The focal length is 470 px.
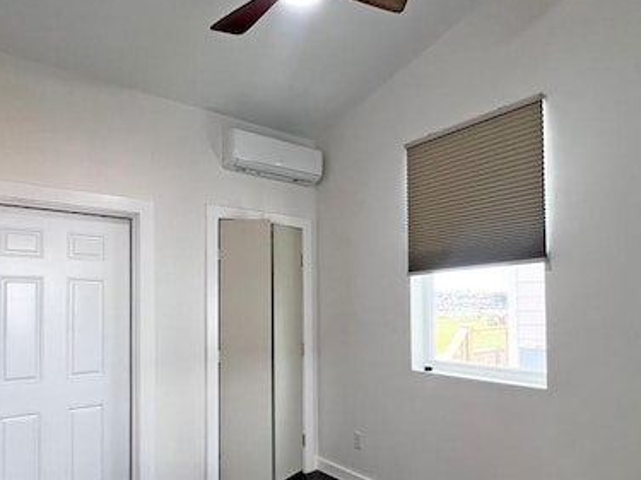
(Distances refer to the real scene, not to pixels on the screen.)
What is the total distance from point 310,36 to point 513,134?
127cm

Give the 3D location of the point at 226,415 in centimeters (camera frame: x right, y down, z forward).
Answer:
(-65, 122, 309)

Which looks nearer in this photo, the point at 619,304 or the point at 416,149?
the point at 619,304

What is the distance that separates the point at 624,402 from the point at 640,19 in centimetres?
165

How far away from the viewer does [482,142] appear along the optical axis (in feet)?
8.82

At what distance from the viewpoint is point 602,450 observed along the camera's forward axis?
2.03 meters

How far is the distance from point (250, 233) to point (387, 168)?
104cm

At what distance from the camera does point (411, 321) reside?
9.72 ft

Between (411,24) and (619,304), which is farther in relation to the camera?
(411,24)

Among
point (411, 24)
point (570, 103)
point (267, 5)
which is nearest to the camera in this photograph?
point (267, 5)

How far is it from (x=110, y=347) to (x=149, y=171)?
1.12 meters

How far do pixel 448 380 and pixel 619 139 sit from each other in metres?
1.49

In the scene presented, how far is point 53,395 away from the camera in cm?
256

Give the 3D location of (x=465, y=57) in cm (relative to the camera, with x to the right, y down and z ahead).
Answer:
(83, -103, 283)

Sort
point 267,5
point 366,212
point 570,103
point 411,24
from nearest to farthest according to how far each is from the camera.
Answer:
1. point 267,5
2. point 570,103
3. point 411,24
4. point 366,212

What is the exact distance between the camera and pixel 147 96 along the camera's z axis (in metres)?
3.05

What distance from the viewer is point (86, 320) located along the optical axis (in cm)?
272

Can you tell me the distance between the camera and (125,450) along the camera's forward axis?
2765 millimetres

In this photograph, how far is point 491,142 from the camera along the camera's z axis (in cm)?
265

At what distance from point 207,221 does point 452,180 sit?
1.61m

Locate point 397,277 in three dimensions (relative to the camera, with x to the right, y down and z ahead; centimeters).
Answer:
(50, 26, 308)

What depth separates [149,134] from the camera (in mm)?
3027

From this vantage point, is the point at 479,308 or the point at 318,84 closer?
the point at 479,308
